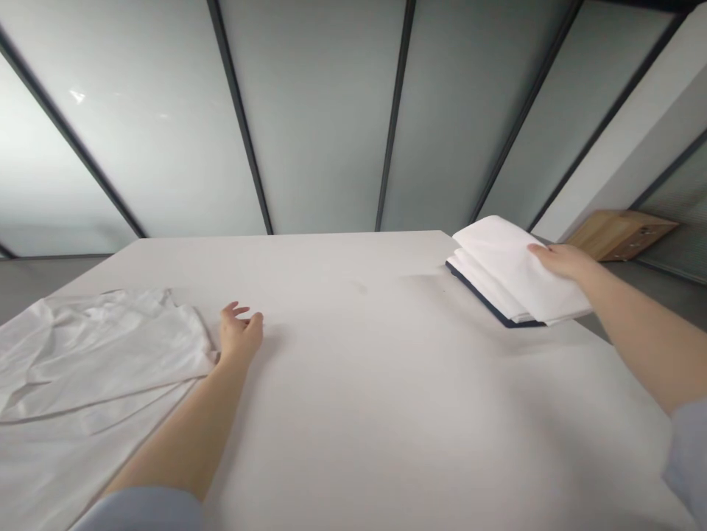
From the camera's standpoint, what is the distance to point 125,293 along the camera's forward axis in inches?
21.89

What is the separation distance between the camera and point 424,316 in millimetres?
527

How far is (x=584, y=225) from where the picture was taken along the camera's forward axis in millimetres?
2405

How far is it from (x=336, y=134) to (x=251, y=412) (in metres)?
1.944

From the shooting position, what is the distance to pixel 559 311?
0.386 m

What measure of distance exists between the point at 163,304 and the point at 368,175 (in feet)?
5.838

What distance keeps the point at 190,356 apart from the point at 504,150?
2.567 m

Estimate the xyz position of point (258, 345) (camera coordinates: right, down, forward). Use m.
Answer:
(-0.163, 0.182, 0.396)

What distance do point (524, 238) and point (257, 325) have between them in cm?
56.5

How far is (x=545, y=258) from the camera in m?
0.411

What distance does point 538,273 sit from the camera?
41.6 centimetres

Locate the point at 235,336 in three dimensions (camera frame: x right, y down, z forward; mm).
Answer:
(-193, 155, 378)

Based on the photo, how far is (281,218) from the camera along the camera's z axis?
1989 millimetres

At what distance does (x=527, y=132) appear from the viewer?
1.775 meters

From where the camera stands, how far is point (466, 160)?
1.861 meters

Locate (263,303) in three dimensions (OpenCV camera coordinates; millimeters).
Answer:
(-216, 119, 553)

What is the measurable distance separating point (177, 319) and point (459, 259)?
722mm
